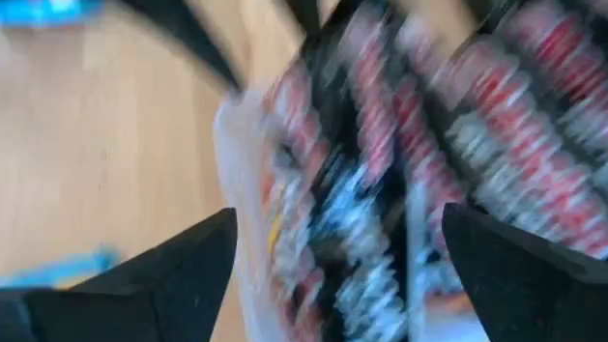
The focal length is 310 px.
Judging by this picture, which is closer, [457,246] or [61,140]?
[457,246]

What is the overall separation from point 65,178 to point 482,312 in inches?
10.59

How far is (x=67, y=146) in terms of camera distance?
239mm

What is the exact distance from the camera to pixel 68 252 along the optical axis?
0.212 metres

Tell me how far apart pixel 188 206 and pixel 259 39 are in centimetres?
14.8

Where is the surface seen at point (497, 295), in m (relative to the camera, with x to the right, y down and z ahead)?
(0.048, 0.031, 0.077)

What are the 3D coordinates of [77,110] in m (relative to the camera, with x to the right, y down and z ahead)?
(-0.179, -0.048, 0.249)

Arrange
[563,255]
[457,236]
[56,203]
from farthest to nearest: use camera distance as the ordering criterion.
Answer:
[56,203], [457,236], [563,255]

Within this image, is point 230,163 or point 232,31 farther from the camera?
point 232,31

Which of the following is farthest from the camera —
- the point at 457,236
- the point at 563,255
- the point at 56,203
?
the point at 56,203

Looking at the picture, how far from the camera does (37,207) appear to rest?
22.4 centimetres

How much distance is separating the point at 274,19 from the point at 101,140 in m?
0.169

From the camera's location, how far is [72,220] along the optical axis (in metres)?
0.220

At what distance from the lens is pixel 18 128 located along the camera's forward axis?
0.808 feet

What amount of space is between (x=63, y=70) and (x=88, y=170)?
99mm

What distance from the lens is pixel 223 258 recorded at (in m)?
0.093

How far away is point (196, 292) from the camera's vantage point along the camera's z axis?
0.076m

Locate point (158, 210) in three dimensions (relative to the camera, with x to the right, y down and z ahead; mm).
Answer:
(-102, 27, 219)

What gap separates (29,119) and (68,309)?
28.4 cm

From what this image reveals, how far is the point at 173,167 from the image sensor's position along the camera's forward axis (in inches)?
9.04

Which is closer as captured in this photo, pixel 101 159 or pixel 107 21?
pixel 101 159

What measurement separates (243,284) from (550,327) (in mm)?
169

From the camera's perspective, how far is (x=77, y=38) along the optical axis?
0.895 feet
